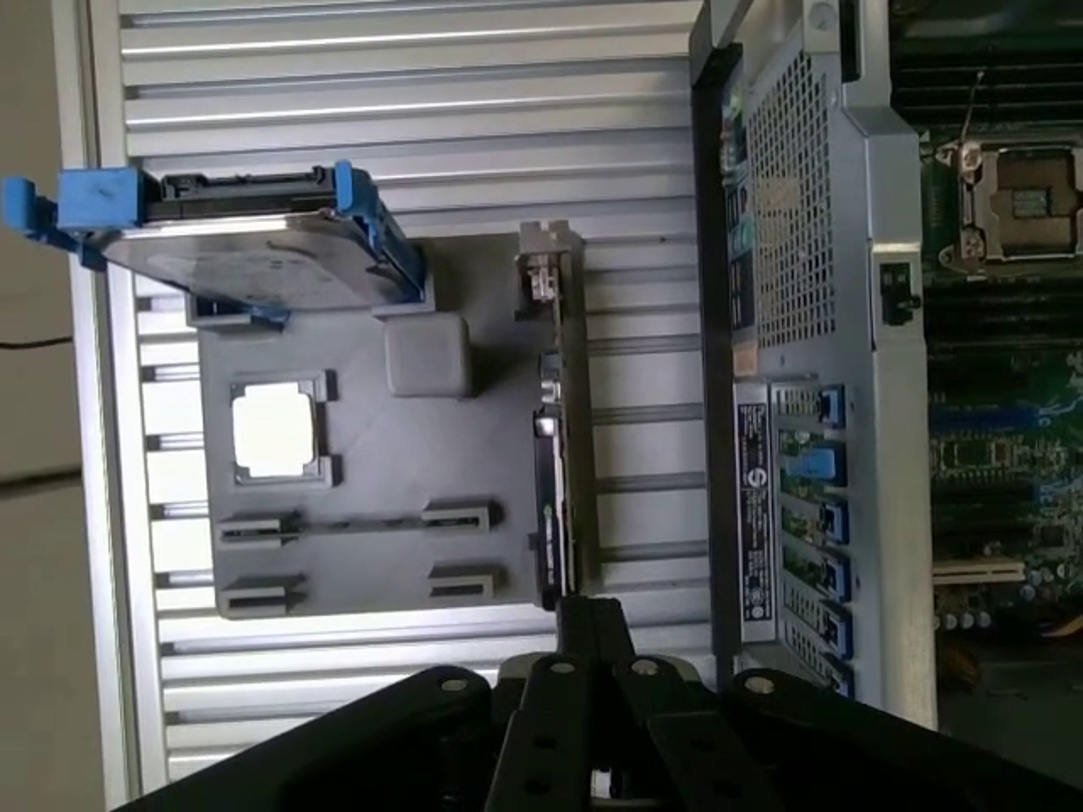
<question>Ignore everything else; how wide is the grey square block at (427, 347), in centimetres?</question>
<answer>2.9 centimetres</answer>
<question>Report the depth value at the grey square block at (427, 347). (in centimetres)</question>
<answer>The depth is 23.4 centimetres.</answer>
